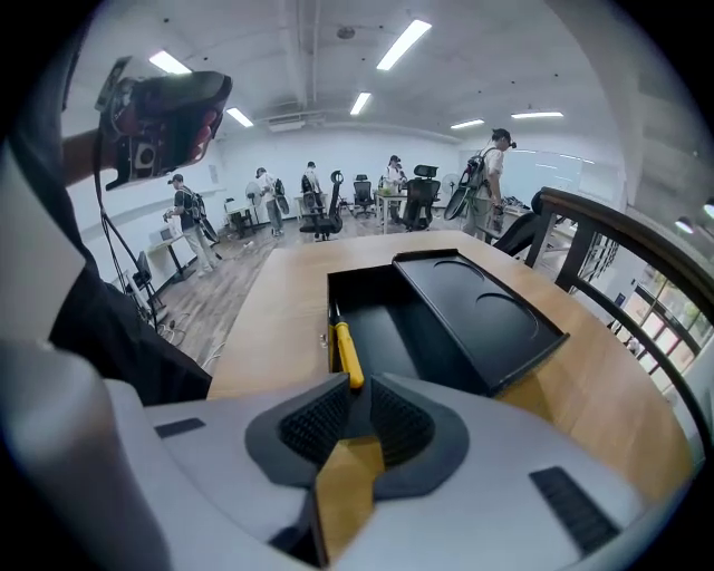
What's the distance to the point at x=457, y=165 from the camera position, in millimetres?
4713 mm
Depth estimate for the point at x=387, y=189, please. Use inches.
104.9 in
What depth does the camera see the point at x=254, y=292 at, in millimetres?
355 mm
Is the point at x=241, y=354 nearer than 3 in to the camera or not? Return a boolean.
false
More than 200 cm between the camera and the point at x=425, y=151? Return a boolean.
true
